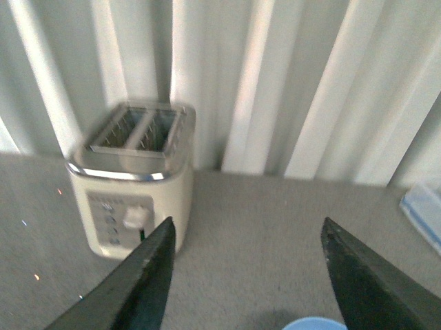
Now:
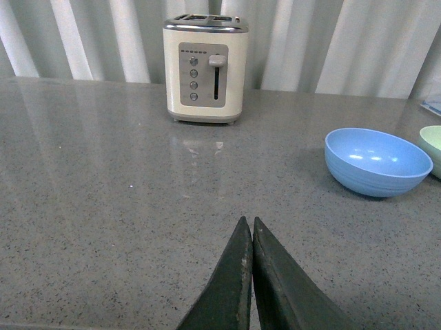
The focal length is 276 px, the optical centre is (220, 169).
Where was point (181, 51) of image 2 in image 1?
[92, 199]
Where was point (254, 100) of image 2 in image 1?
[210, 194]
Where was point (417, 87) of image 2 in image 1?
[397, 175]
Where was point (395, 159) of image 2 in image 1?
out of view
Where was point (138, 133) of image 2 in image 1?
[41, 285]
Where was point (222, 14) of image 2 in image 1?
[171, 97]
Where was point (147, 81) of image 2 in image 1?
hidden
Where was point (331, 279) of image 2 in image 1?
out of view
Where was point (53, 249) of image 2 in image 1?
out of view
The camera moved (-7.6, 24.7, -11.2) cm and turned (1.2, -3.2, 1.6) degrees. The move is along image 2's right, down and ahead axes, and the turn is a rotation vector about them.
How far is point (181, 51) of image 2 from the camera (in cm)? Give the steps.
In image 1: (92, 199)
Lens distortion: small
With the camera's turn undone = (92, 199) rotated by (-1.2, 3.2, -1.6) degrees = (111, 207)
Shift in y = 207 - 51 = 156 px
Pixels from centre = 207 - 169 = 38 px
Depth = (focal length * move down - pixels from centre * move ahead) / shift = (276 * 24.7 - 38 * (-11.2)) / 156 = (6817.2 - (-425.6)) / 156 = 7242.8 / 156 = 46.4 cm
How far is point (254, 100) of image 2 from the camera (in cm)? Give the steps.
In image 1: (210, 194)
Lens distortion: small
With the camera's turn undone = (210, 194) rotated by (-1.2, 3.2, -1.6) degrees = (226, 200)
Shift in y = 200 - 100 = 100 px
Pixels from centre = 200 - 169 = 31 px
Depth = (focal length * move down - pixels from centre * move ahead) / shift = (276 * 24.7 - 31 * (-11.2)) / 100 = (6817.2 - (-347.2)) / 100 = 7164.4 / 100 = 71.6 cm
